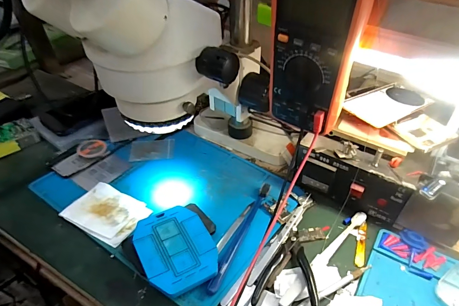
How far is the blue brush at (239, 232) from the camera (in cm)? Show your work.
Opposite edges: (265, 183), (208, 294)
Physical size parallel to the image plane ≈ 17.0 cm
Size in the image = sqrt((265 - 208)^2 + (294 - 183)^2) = 125 px
Focal length ≈ 310 px
Distance = focal length * physical size / size in the image = 310 * 17.0 / 125 = 42.2 cm
